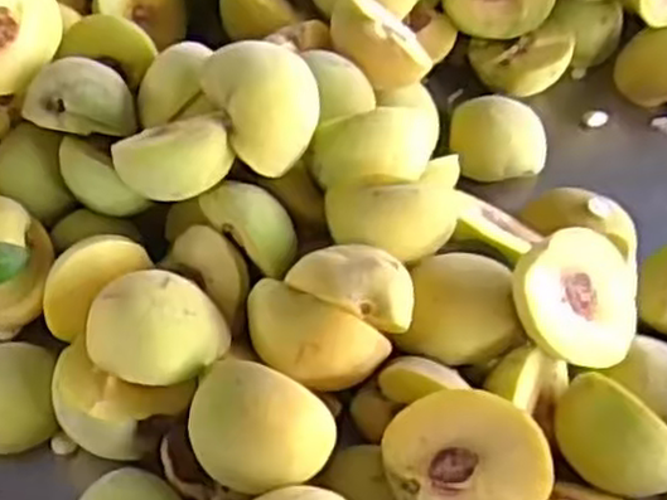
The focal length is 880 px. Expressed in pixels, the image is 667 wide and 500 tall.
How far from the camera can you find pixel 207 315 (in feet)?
1.32

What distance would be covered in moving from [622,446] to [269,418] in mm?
162

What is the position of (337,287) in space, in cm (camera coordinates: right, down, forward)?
(0.0, 1.7, 39.7)

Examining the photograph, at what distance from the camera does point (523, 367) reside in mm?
427

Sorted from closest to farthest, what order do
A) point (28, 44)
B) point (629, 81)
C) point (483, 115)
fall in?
point (28, 44), point (483, 115), point (629, 81)

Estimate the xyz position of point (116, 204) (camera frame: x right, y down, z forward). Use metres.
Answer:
(-0.116, -0.024, 0.457)

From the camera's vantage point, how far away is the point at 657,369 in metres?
0.47

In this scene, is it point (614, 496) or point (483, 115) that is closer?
point (614, 496)

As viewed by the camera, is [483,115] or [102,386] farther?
[483,115]

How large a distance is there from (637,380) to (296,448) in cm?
18.8

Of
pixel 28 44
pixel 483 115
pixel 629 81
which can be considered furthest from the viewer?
pixel 629 81

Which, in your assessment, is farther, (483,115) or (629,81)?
(629,81)

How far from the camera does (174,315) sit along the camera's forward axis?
0.39 m

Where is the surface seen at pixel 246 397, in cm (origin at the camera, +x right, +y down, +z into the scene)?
(-3.8, 6.3, 37.3)

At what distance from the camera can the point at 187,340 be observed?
388 mm

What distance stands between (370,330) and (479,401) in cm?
5.6

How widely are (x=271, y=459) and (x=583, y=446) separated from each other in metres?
0.15

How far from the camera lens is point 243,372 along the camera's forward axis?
1.237 feet

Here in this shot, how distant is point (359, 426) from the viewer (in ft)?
1.42

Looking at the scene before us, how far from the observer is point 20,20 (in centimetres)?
45.1

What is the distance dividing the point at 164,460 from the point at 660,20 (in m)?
0.42

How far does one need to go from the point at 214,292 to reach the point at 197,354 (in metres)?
0.06

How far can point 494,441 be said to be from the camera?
0.38 m
